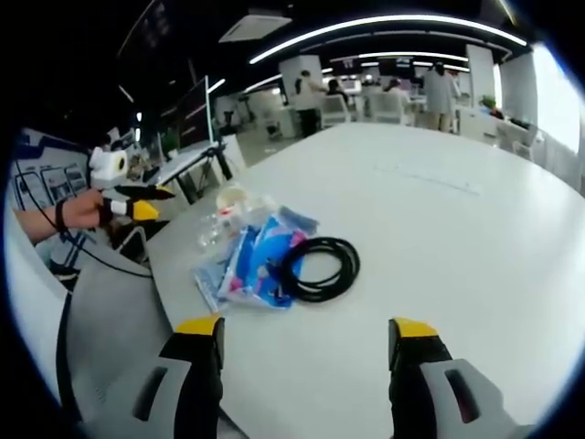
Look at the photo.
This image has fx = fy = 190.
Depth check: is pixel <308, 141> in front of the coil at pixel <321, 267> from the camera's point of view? No
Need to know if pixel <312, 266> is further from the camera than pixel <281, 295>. Yes
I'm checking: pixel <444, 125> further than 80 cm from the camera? Yes
